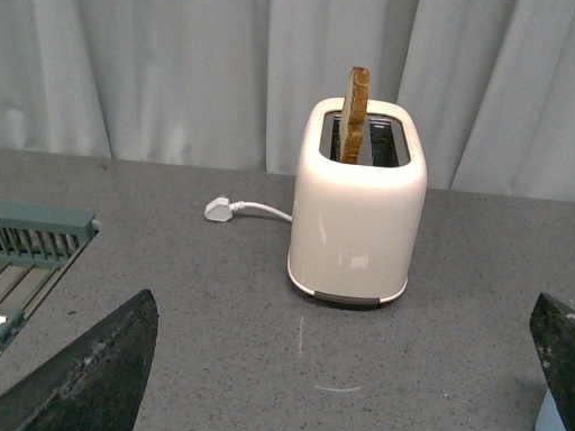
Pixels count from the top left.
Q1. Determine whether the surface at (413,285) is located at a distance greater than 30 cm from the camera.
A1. yep

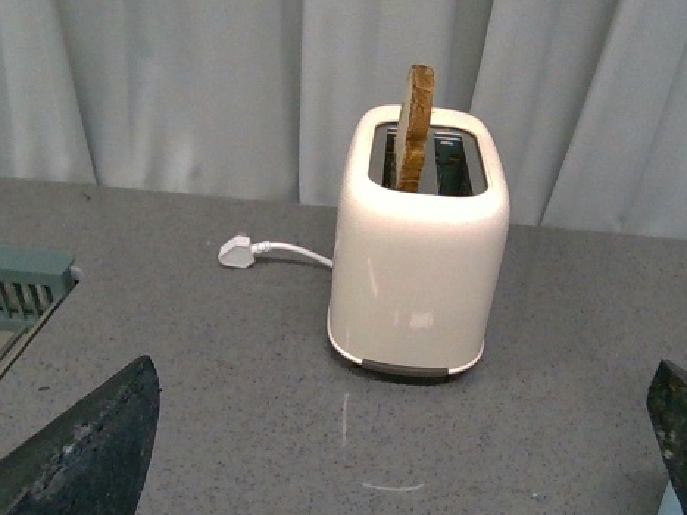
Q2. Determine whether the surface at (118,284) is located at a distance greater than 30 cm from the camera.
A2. yep

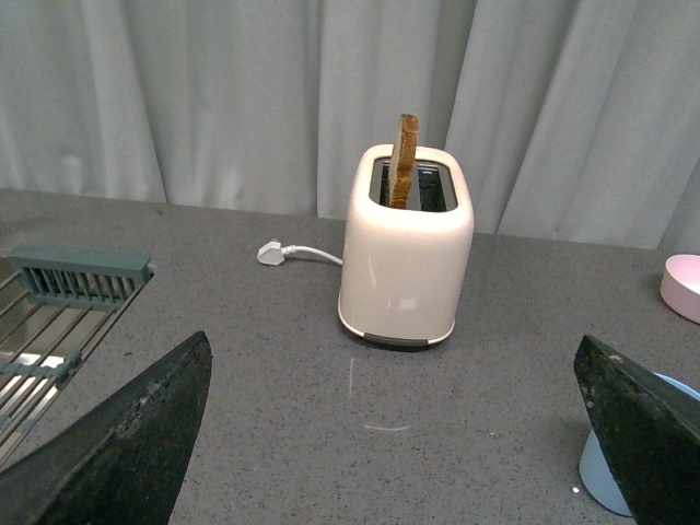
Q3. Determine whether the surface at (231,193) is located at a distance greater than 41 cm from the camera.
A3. yep

